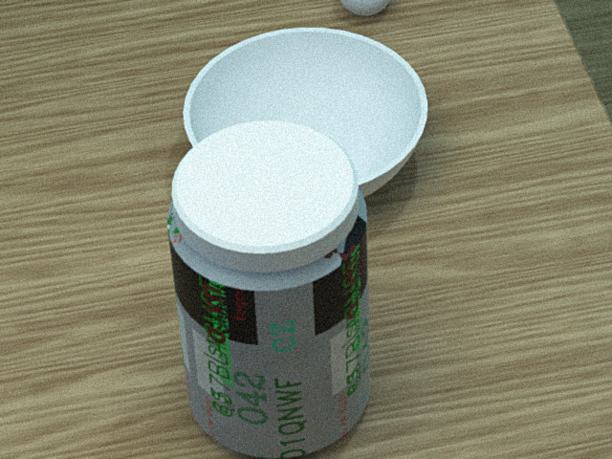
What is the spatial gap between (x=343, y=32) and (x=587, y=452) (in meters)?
0.26

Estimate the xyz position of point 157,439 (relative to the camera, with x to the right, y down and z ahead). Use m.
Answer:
(-0.065, 0.092, 0.921)

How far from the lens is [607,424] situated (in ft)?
3.01

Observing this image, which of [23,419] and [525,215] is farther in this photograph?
[525,215]

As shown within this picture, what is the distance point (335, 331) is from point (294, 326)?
0.89 inches

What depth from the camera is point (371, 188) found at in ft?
3.22

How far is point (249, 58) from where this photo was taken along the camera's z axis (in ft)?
3.43

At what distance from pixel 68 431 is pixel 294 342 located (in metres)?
0.13

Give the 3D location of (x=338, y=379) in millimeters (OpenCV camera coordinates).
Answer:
(14, 63, 882)

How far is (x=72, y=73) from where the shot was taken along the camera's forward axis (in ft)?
3.57

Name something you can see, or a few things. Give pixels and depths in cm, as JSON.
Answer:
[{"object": "bowl", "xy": [316, 95], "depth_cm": 105.4}]

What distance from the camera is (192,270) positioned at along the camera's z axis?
83.6 centimetres

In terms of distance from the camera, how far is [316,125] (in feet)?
3.44

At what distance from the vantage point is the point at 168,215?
85.6 cm

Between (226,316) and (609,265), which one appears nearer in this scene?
(226,316)

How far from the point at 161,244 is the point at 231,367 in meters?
0.15

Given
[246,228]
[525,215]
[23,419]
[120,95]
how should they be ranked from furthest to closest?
[120,95]
[525,215]
[23,419]
[246,228]

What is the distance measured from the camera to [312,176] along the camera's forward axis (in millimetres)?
841
